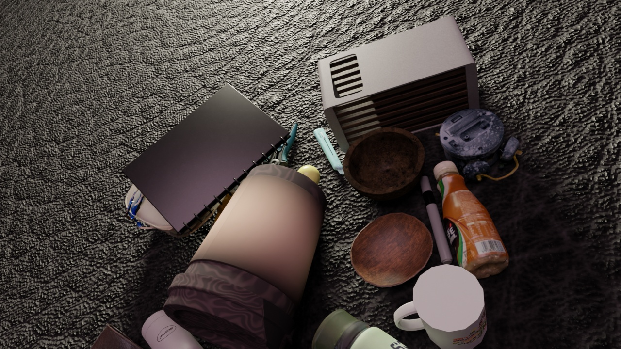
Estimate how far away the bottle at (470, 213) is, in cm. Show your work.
Edge pixels: (439, 162), (490, 275)
Real size ~ 16.5 cm
Size in the image = sqrt((490 - 439)**2 + (275 - 162)**2) = 124 px
Focal length ~ 450 px
Depth = focal length * real size / size in the image = 450 * 16.5 / 124 = 59.9 cm
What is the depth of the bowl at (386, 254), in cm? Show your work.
Edge pixels: (350, 251), (432, 250)
Real size ~ 11.4 cm
Size in the image = sqrt((432 - 350)**2 + (251 - 250)**2) = 82 px
Depth = focal length * real size / size in the image = 450 * 11.4 / 82 = 62.6 cm
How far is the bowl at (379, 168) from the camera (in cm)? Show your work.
Edge pixels: (343, 163), (423, 163)
Real size ~ 12.3 cm
Size in the image = 423 - 343 = 80 px
Depth = focal length * real size / size in the image = 450 * 12.3 / 80 = 69.2 cm
